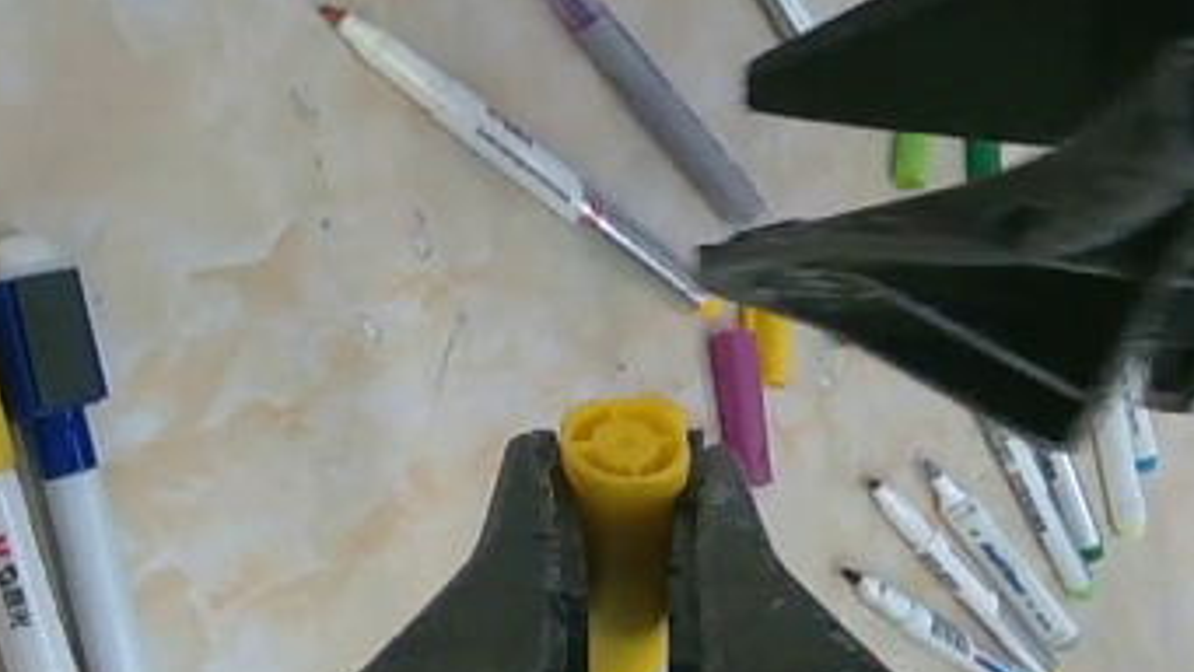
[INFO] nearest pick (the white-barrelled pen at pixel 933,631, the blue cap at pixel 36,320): The blue cap
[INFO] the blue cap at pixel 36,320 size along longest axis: 3.3 cm
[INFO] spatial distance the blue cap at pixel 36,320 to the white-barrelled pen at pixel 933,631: 29.2 cm
